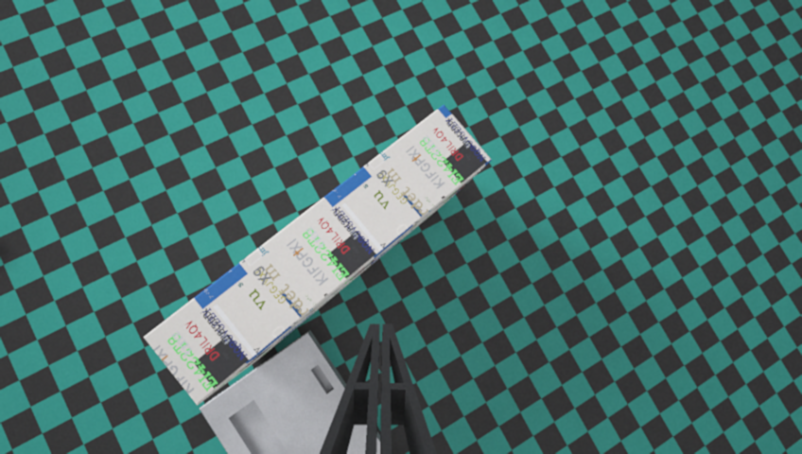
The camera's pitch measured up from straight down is 10 degrees.
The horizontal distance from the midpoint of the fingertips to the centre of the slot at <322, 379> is 6.3 cm.
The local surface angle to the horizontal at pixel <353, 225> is 0 degrees.
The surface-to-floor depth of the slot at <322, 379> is 0.9 cm.
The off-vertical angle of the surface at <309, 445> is 90 degrees.
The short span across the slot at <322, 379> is 0.6 cm.
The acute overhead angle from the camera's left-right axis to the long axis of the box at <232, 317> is 40 degrees.
